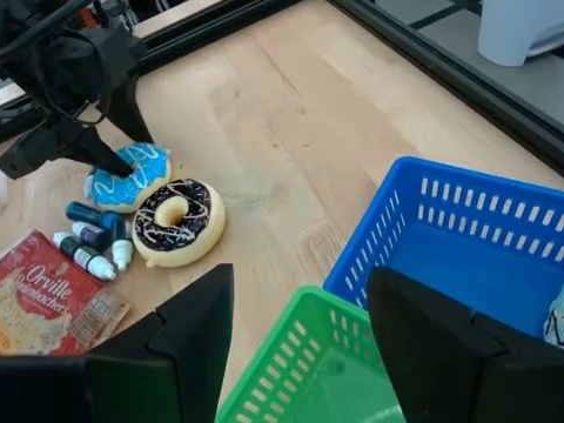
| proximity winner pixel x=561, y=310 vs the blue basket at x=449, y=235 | Pixel x=561, y=310. |
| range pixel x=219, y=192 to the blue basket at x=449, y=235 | 20.0 centimetres. |
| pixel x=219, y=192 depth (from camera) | 35.7 centimetres. |
